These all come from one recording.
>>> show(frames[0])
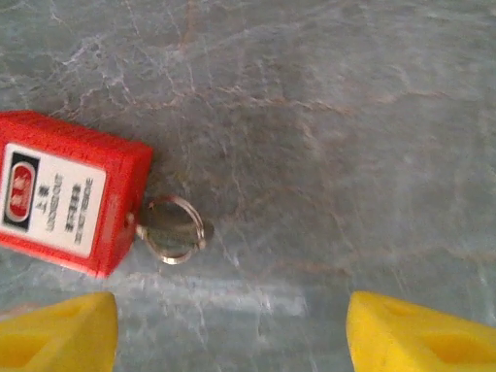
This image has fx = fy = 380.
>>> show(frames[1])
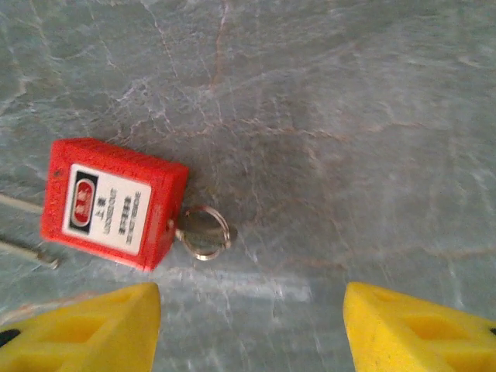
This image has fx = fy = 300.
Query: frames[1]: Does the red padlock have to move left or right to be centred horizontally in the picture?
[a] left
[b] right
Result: b
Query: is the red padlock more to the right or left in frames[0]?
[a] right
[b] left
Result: b
